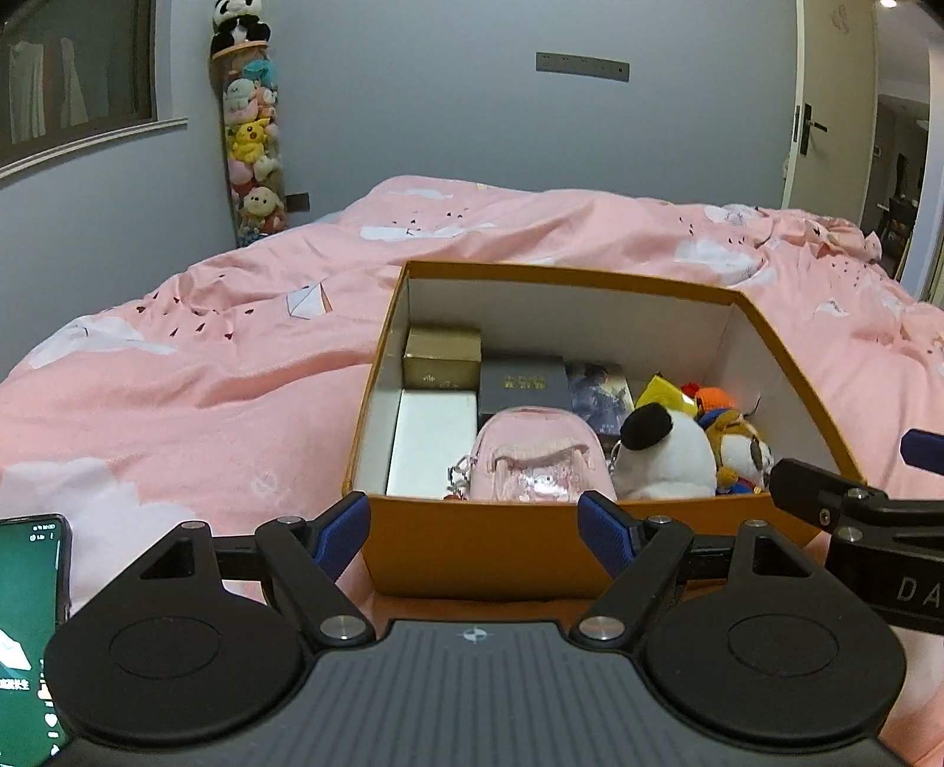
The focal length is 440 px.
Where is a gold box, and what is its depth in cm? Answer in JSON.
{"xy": [443, 357], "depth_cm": 33.4}
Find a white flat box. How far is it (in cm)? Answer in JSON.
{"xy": [434, 443], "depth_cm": 31.0}
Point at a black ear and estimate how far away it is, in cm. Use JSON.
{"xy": [646, 427], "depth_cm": 25.4}
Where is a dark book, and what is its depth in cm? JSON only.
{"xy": [523, 384], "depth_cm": 35.0}
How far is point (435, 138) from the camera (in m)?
1.73
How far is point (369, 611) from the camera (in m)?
0.24
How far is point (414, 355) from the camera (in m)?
0.33
